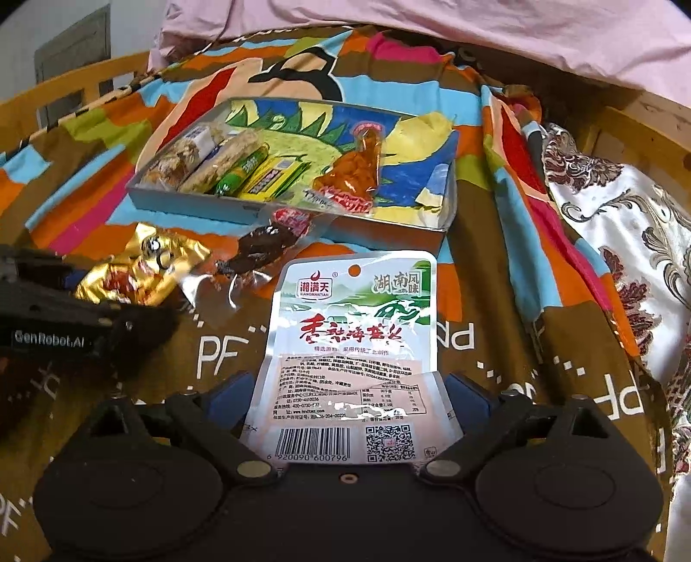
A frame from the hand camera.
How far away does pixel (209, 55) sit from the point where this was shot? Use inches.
20.4
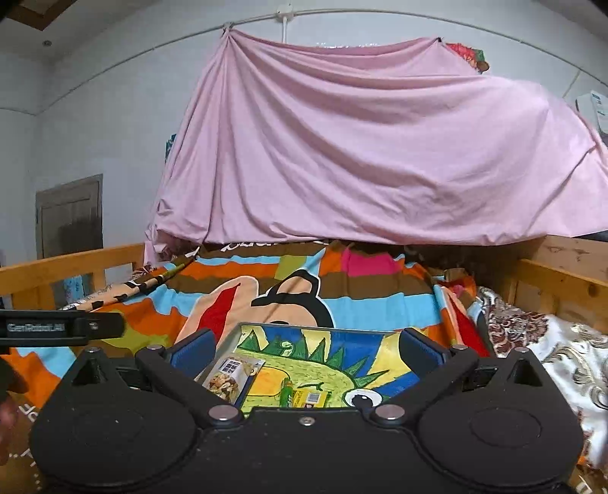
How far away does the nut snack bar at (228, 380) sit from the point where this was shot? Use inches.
14.6
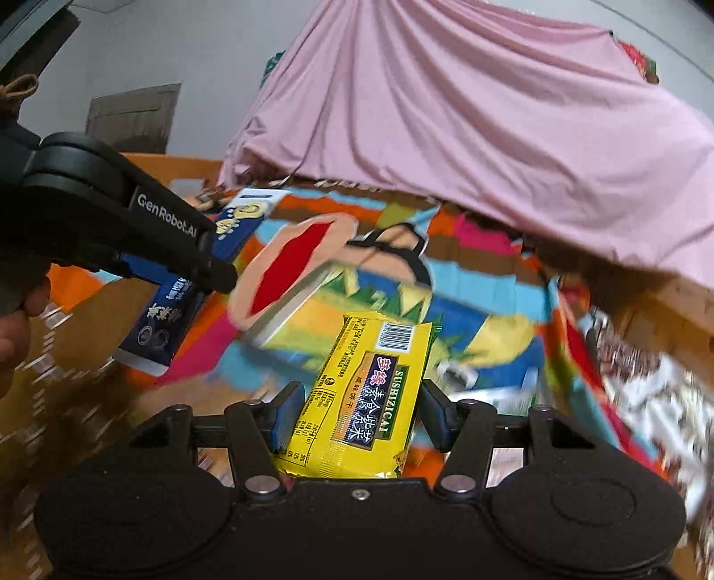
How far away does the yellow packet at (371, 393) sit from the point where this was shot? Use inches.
5.0
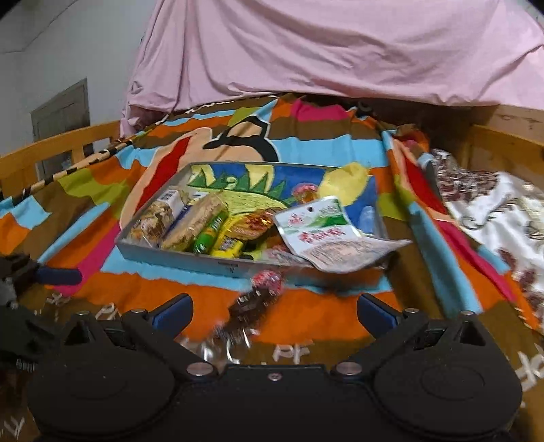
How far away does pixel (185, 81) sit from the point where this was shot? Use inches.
30.1
